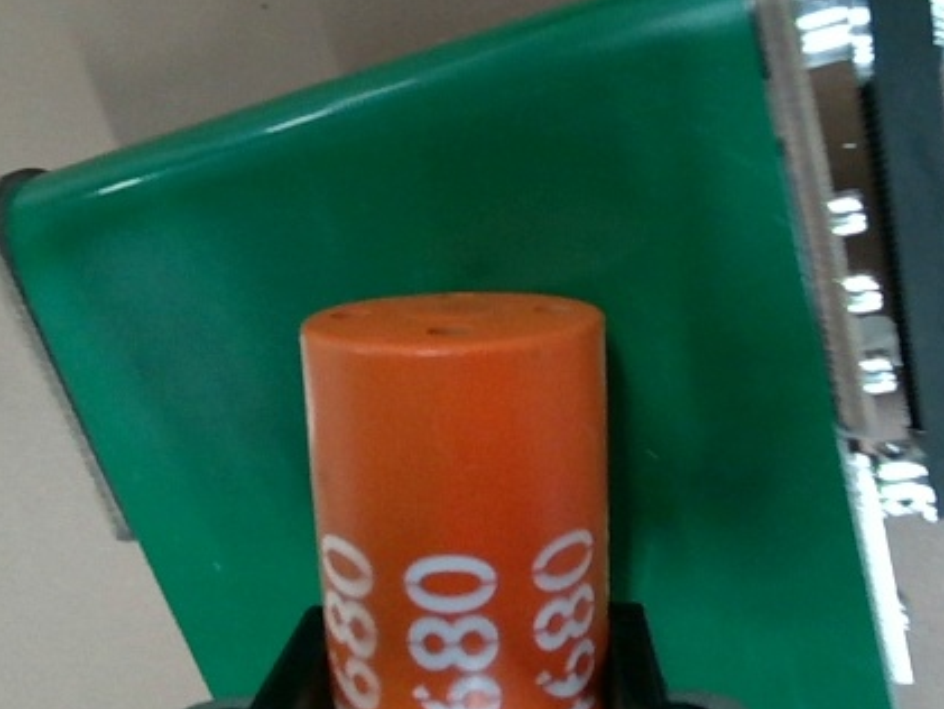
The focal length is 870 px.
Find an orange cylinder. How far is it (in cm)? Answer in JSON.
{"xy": [451, 404], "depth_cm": 11.4}
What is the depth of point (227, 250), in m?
0.162
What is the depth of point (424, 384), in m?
0.113
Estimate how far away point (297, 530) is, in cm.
18.0
